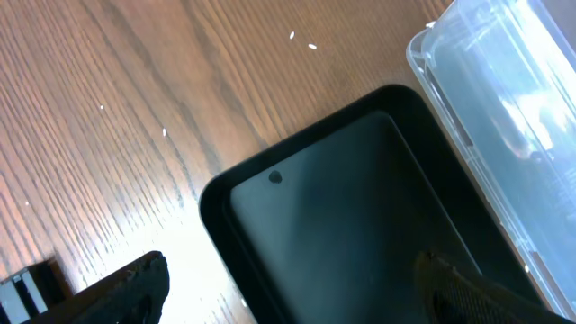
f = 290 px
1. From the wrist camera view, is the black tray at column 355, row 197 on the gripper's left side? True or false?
false
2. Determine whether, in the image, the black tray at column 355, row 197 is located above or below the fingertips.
above
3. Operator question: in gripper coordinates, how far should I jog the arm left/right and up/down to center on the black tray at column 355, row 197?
5.7cm right, 6.7cm down
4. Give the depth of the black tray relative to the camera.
about 25.5cm
